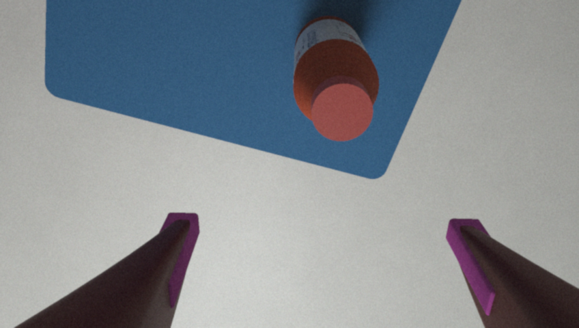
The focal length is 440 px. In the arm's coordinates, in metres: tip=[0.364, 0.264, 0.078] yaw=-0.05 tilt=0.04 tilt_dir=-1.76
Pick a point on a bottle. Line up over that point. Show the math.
Bottle: pixel (334, 78)
Spot straight below the gripper: (313, 113)
Error right in the image ≈ 0.010 m
Error up in the image ≈ 0.015 m
Image right, in the arm's axes = (cos(yaw), sin(yaw)) = (cos(-0.05), sin(-0.05)) = (0.999, -0.050)
Image up, in the arm's axes = (-sin(yaw), cos(yaw)) = (0.050, 0.999)
Move = error right × image right + error up × image up = 0.010 × (0.999, -0.050) + 0.015 × (0.050, 0.999) = (0.011, 0.014) m
Goal = tip + move = (0.364, 0.264) + (0.011, 0.014) = (0.375, 0.278) m
Length of the move = √(0.011² + 0.014²) = 0.018 m
Already lined up (within 0.02 m)? 0.018 < 0.02, so yes
